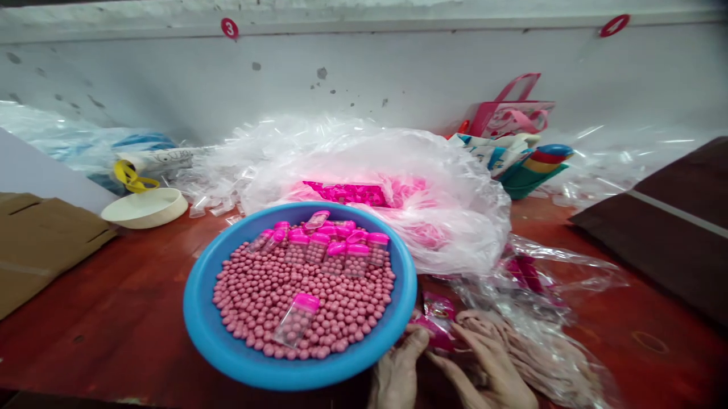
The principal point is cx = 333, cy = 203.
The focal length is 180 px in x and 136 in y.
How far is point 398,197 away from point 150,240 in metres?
0.63

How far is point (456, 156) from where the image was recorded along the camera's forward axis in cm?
31.4

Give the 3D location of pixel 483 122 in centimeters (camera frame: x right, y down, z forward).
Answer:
(52.5, -37.5, 62.6)

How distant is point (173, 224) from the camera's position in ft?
1.64

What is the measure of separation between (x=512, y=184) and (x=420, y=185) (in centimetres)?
36.4

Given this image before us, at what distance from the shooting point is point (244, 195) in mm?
446

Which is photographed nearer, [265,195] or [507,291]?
[507,291]

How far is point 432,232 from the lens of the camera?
0.32m

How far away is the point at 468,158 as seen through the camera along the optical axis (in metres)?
0.32

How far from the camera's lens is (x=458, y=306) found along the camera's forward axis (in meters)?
0.31

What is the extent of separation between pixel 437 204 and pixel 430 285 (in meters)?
0.21

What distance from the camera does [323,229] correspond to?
35.1cm

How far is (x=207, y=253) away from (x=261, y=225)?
11.2cm

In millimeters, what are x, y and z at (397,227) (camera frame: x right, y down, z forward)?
(120, 60, 339)

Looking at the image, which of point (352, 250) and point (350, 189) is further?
point (350, 189)

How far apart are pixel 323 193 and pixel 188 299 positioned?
350mm

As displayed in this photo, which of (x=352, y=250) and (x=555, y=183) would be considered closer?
(x=352, y=250)

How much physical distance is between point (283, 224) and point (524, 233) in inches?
23.70

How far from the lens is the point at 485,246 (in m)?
0.26

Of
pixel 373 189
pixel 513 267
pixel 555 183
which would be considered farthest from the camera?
pixel 555 183

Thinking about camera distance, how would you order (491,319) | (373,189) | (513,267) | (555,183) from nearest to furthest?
(491,319) < (513,267) < (373,189) < (555,183)

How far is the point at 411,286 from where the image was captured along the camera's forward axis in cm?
25.0

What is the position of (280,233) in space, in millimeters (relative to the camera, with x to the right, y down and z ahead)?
(-98, 74, 330)
